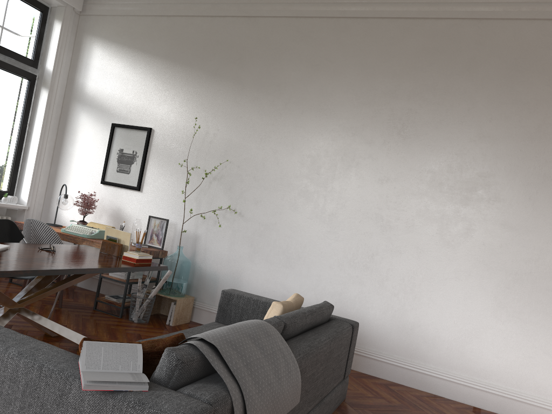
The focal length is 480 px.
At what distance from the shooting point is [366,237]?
4.94 metres

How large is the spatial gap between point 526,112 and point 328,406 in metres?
3.22

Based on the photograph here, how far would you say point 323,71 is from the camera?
525 centimetres

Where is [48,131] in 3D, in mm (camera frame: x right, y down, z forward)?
(-3105, -1168, 6516)

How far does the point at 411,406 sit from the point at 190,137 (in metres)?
3.83

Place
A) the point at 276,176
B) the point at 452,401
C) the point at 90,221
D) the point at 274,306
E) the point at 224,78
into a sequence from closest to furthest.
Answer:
the point at 274,306, the point at 452,401, the point at 276,176, the point at 224,78, the point at 90,221

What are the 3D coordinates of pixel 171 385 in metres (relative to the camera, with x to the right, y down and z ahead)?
(-0.41, 0.66, 1.86)

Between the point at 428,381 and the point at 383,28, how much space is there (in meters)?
3.61

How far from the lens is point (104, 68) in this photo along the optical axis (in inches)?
254

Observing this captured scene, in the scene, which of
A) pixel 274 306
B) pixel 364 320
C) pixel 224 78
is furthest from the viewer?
pixel 224 78

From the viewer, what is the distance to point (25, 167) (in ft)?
21.4

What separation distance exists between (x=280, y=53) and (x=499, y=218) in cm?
295

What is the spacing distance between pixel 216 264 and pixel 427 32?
11.1ft

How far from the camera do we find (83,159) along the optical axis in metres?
6.47

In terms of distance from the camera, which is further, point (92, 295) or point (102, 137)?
point (102, 137)

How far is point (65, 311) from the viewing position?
4971 mm

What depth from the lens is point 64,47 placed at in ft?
21.4

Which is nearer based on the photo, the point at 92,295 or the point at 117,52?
the point at 92,295

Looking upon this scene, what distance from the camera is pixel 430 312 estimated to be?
183 inches

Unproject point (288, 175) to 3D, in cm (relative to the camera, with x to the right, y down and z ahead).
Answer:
(14, -47, 531)

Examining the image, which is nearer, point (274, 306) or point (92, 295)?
point (274, 306)

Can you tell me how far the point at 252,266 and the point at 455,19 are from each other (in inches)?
131

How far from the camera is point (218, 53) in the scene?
228 inches
